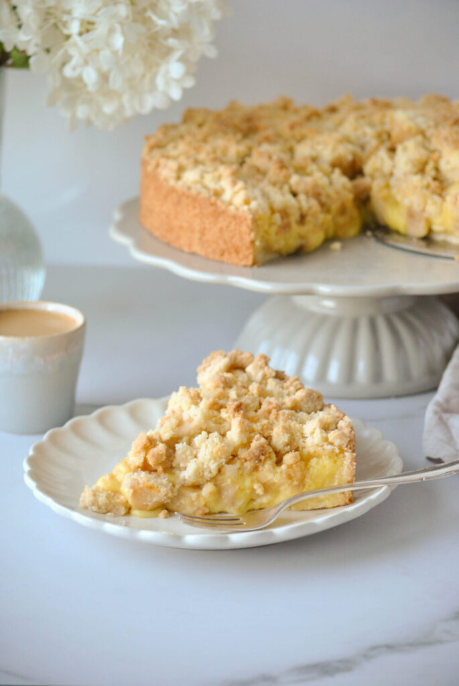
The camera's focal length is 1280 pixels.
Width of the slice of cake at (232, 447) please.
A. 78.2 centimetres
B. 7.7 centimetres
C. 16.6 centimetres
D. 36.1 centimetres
B
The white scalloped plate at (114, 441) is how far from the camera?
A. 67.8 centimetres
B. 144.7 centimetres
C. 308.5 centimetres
A
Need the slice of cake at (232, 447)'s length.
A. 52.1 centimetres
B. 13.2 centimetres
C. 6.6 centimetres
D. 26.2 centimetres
B
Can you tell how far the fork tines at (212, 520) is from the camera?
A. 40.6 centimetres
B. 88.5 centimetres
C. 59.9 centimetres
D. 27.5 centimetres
C
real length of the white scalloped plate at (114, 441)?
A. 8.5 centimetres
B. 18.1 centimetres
B
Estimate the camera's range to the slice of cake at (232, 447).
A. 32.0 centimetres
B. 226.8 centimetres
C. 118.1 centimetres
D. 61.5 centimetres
D
